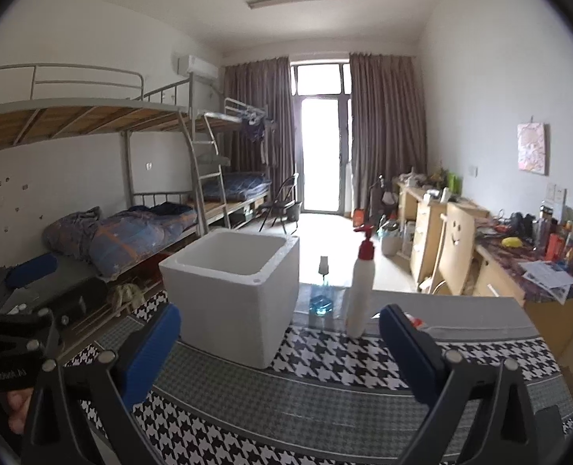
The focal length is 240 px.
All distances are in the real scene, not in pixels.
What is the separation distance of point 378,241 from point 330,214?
1320mm

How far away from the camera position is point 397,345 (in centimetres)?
8.4

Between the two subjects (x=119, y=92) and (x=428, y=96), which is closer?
(x=119, y=92)

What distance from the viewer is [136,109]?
126.9cm

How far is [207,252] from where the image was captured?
0.42 m

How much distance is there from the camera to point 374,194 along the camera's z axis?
3073 millimetres

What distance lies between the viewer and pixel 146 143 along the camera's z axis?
2396 mm

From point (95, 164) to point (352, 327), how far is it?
8.401 feet

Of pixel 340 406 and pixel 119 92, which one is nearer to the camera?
pixel 340 406

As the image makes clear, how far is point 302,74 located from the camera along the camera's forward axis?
341.6 cm

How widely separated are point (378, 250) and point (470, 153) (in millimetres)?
1473

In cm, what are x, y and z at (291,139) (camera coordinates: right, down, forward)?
(7.8, -146.1, 359.6)

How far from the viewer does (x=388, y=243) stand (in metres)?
2.42

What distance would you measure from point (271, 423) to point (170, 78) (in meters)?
3.62

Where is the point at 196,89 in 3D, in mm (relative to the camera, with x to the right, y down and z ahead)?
(-1372, -2216, 3068)

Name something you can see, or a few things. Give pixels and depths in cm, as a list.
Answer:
- blue-liquid bottle (321, 301): 45.1 cm

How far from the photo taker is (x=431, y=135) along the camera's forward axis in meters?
2.77

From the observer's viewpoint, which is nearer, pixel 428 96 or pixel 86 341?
pixel 86 341
